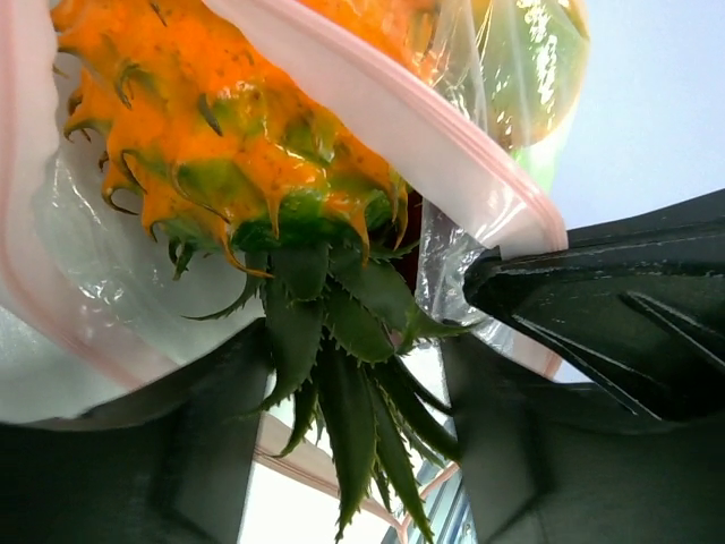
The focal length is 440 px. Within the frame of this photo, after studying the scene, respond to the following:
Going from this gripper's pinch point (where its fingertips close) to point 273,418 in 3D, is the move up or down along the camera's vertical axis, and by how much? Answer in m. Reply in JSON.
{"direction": "down", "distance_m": 0.042}

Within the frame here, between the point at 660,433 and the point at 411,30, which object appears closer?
the point at 660,433

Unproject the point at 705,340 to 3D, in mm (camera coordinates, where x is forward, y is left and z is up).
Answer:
(106, -83, -16)

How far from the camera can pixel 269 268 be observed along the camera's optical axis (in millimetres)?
116

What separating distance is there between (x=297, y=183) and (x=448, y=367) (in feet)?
0.232

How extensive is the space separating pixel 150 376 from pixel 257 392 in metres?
0.048

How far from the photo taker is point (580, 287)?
10.5cm

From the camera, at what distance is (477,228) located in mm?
102

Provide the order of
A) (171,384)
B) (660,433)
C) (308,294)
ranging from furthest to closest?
(308,294) > (171,384) > (660,433)

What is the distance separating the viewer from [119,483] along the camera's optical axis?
2.12 inches

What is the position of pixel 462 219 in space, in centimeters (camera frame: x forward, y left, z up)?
(10.1, -2.2, 1.3)

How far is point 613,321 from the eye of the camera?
0.360 feet

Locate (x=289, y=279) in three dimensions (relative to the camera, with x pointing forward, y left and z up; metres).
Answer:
(0.112, 0.019, -0.001)

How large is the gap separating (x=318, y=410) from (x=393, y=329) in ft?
0.119

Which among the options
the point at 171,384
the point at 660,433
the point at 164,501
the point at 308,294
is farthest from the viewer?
the point at 308,294

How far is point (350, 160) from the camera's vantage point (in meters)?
0.100

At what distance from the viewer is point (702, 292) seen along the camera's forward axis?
100 mm

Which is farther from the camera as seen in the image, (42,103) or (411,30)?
(42,103)

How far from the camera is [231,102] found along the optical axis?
9.4cm

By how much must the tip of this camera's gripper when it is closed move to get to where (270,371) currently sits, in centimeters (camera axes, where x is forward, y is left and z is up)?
(-1.4, 2.7, -1.0)

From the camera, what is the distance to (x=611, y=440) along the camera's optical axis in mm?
48

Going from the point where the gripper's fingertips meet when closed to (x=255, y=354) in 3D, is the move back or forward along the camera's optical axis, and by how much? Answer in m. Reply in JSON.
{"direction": "back", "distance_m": 0.031}

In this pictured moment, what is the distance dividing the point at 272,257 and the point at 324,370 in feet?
0.107

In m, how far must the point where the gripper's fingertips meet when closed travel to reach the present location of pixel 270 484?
0.088

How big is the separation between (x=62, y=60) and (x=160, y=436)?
0.116 meters

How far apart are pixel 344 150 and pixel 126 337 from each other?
9.3cm
